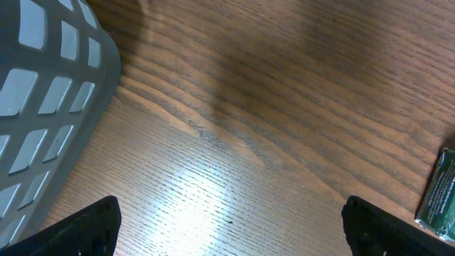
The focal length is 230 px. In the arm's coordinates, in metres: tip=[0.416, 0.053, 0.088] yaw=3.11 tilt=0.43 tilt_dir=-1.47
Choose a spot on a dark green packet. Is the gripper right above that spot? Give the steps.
Dark green packet: pixel (435, 219)
Spot straight below the gripper: (235, 165)
Offset right in the image: about 0.150 m
Offset up in the image: about -0.034 m
Image right, in the arm's axes = (cos(yaw), sin(yaw)) = (cos(3.11), sin(3.11)) = (-1.000, 0.032)
Image up, in the arm's axes = (-sin(yaw), cos(yaw)) = (-0.032, -1.000)
Move = offset right * image right + offset up * image up = 0.150 * (-1.000, 0.032) + (-0.034) * (-0.032, -1.000) = (-0.149, 0.039) m
Target = tip + move = (0.416, 0.053) + (-0.149, 0.039) = (0.267, 0.092) m
Distance to move = sqrt((-0.149)^2 + 0.039^2) = 0.154 m
Lined up (within 0.02 m)? 0.154 >= 0.02, so no
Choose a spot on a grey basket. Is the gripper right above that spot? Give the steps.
Grey basket: pixel (60, 57)
Spot straight below the gripper: (235, 165)
Offset right in the image: about -0.090 m
Offset up in the image: about 0.069 m
Image right, in the arm's axes = (cos(yaw), sin(yaw)) = (cos(3.11), sin(3.11)) = (-1.000, 0.032)
Image up, in the arm's axes = (-sin(yaw), cos(yaw)) = (-0.032, -1.000)
Move = offset right * image right + offset up * image up = -0.090 * (-1.000, 0.032) + 0.069 * (-0.032, -1.000) = (0.088, -0.072) m
Target = tip + move = (0.416, 0.053) + (0.088, -0.072) = (0.504, -0.019) m
Distance to move = sqrt(0.088^2 + (-0.072)^2) = 0.114 m
Lined up (within 0.02 m)? 0.114 >= 0.02, so no
